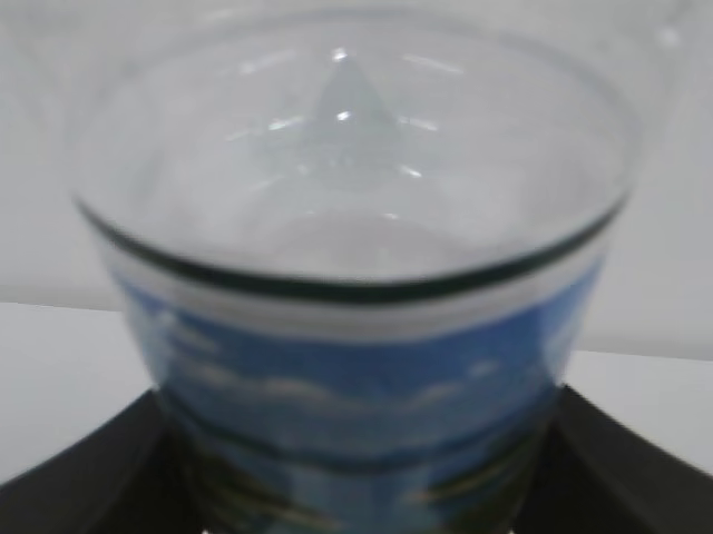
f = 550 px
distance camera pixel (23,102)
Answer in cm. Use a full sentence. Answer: The estimated depth of pixel (23,102) from the camera is 30.3 centimetres.
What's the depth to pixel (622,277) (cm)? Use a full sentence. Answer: In camera coordinates, pixel (622,277) has a depth of 34.3 centimetres.
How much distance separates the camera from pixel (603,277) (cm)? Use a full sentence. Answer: The distance from the camera to pixel (603,277) is 34.3 centimetres.
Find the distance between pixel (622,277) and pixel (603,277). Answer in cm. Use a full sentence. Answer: The straight-line distance between pixel (622,277) and pixel (603,277) is 1.2 centimetres.
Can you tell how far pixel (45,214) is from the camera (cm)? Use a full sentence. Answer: The distance from the camera to pixel (45,214) comes out to 34.1 centimetres.
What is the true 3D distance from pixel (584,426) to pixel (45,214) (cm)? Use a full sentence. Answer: The real-world distance between pixel (584,426) and pixel (45,214) is approximately 34.9 centimetres.
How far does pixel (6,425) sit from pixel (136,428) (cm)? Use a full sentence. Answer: As the crow flies, pixel (136,428) to pixel (6,425) is 25.8 centimetres.
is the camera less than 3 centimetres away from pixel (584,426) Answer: No
